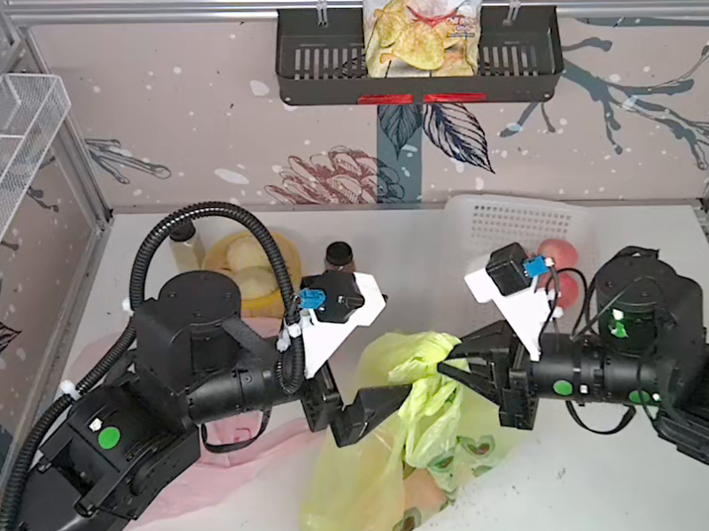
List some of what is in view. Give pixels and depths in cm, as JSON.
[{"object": "Chuba cassava chips bag", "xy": [423, 10], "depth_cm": 87.1}, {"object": "black wire shelf basket", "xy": [322, 56], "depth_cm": 95.8}]
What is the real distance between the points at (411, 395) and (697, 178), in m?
0.986
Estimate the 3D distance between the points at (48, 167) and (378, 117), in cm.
58.3
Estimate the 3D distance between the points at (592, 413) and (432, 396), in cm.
46.9
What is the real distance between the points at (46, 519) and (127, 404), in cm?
8.7
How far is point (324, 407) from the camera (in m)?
0.505
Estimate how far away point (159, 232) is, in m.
0.412
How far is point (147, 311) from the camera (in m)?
0.438
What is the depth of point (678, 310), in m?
0.443
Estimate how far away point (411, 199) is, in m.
1.274
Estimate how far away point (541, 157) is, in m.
1.221
